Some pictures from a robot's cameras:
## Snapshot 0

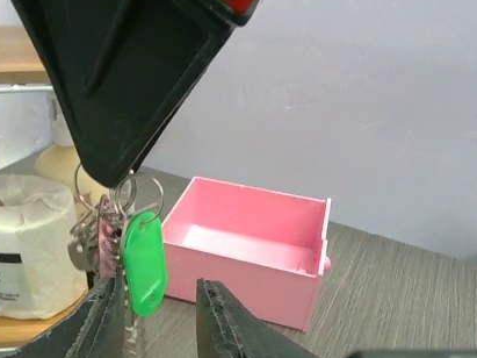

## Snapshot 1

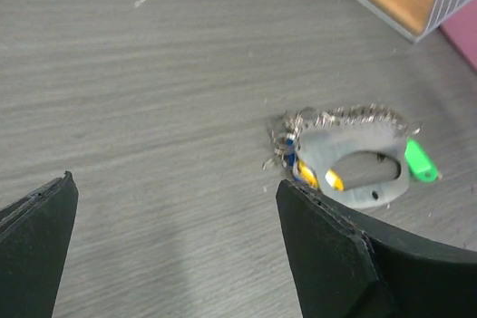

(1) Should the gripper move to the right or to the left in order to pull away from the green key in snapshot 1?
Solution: Left.
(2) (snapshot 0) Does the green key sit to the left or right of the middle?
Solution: Left.
